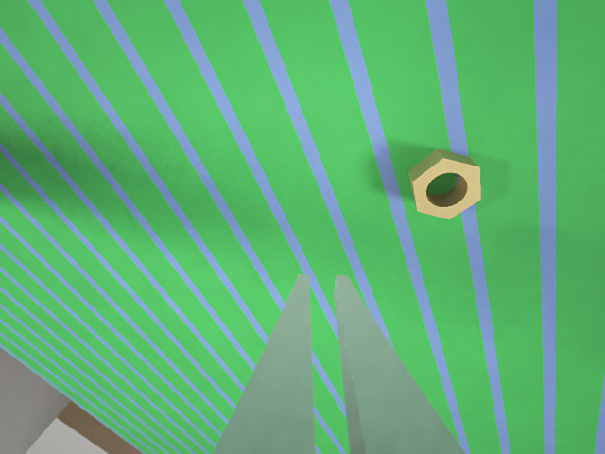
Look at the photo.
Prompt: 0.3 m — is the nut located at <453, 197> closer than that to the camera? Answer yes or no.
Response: Yes

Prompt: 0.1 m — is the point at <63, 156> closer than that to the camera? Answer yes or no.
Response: No

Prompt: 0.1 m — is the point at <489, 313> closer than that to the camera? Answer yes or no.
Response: No

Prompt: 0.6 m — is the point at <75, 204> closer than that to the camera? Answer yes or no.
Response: Yes

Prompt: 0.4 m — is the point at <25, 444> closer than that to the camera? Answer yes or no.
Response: No

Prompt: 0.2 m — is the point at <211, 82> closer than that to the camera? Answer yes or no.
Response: Yes

